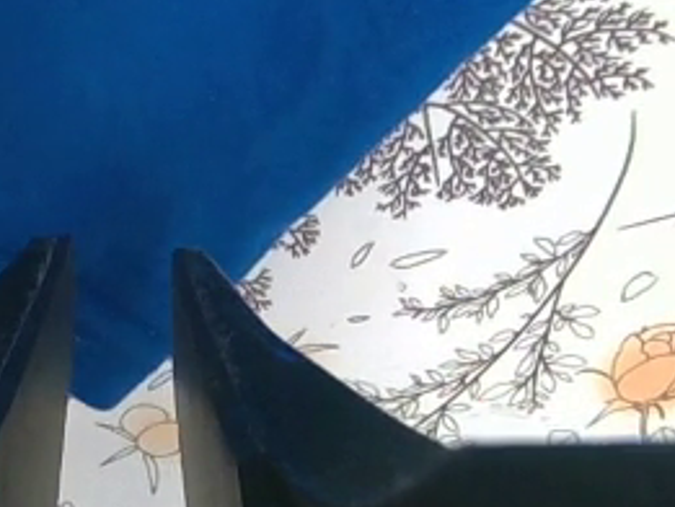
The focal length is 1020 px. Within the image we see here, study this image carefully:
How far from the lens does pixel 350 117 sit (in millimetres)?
159

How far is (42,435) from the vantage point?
10.3cm

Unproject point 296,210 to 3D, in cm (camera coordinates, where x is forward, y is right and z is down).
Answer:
(16.7, -0.7, -0.7)

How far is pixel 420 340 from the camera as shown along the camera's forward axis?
19.3cm

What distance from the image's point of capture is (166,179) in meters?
0.157

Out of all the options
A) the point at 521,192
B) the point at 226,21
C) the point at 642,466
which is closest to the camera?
the point at 642,466

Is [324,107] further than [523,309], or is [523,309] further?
[523,309]

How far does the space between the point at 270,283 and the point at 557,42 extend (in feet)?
0.204

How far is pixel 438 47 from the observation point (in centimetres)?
15.4

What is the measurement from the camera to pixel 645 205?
7.10 inches

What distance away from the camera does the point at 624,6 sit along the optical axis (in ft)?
0.516

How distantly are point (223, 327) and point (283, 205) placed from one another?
0.059 metres

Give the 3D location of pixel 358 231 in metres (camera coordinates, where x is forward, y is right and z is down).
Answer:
(0.177, 0.003, -0.004)

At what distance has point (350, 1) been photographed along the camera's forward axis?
0.147 m

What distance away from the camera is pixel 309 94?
154 millimetres

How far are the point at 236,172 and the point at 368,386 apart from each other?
58mm

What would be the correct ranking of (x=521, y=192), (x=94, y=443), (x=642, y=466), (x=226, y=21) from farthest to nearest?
1. (x=94, y=443)
2. (x=521, y=192)
3. (x=226, y=21)
4. (x=642, y=466)

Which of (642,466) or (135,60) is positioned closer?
(642,466)

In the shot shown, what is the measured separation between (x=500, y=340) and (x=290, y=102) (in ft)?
0.216

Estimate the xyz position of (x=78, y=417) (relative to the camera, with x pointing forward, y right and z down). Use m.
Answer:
(0.197, -0.050, 0.032)

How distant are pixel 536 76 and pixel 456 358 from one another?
5.8cm

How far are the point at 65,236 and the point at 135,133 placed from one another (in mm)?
19

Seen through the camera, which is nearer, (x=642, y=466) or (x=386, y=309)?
(x=642, y=466)
